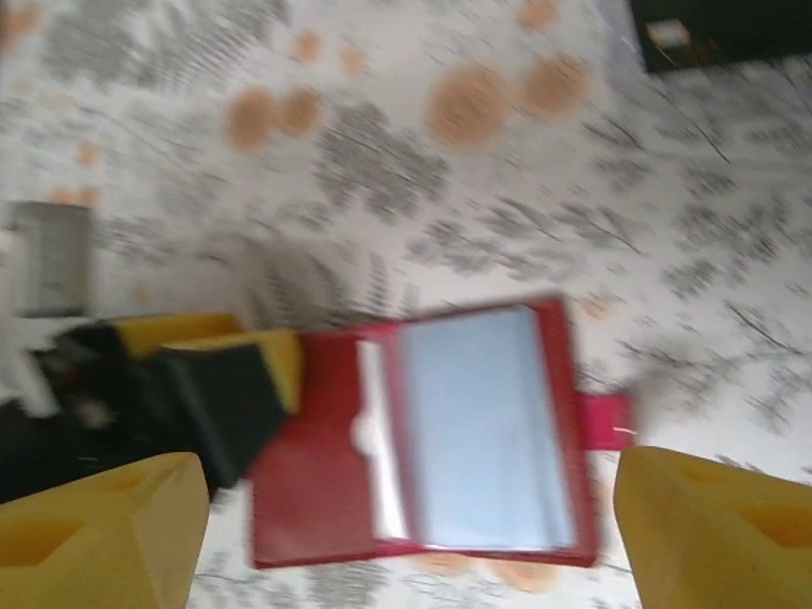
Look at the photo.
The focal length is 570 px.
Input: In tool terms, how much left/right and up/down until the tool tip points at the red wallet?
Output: left by 0.046 metres, then down by 0.143 metres
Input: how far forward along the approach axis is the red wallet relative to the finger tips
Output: 0.138 metres
